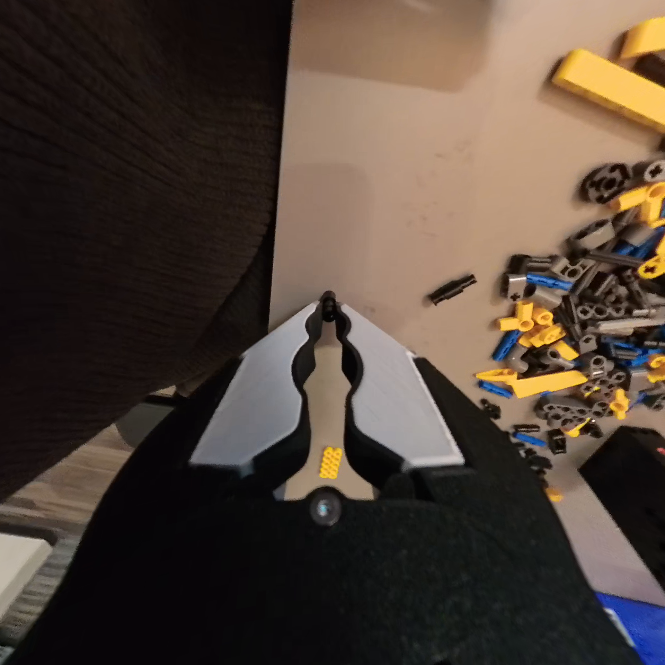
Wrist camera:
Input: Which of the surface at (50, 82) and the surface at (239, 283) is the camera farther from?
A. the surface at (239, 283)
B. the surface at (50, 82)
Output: A
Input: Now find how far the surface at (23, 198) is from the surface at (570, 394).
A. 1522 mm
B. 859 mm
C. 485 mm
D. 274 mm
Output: D
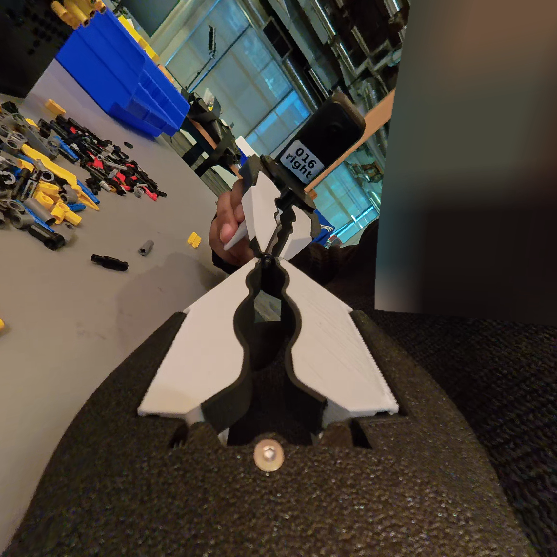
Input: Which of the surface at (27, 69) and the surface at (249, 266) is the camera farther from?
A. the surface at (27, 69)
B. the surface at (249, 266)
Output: A
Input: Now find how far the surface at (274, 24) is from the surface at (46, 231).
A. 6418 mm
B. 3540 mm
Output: A
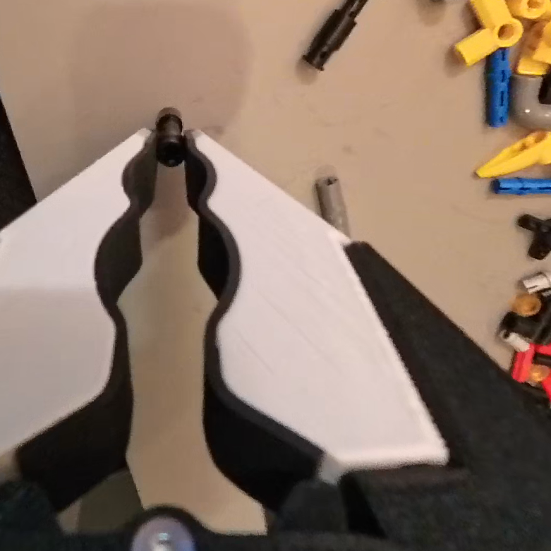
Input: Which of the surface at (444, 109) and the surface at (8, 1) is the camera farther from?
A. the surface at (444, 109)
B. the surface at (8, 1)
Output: A
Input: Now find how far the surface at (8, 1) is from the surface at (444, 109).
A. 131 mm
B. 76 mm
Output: A
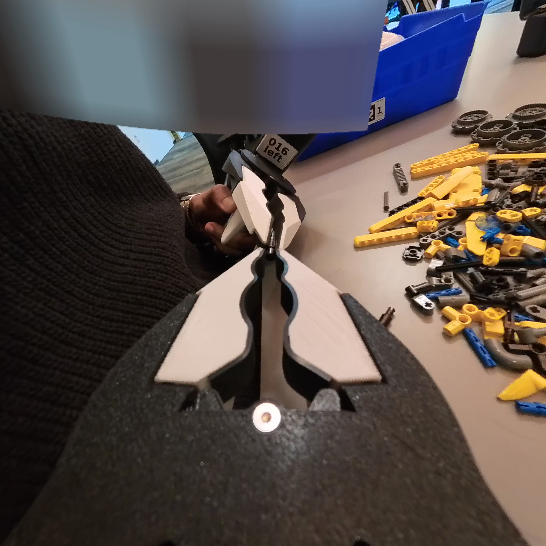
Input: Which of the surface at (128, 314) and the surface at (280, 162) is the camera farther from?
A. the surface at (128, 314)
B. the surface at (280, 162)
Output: B
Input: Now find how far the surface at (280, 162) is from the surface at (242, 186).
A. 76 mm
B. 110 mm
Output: B
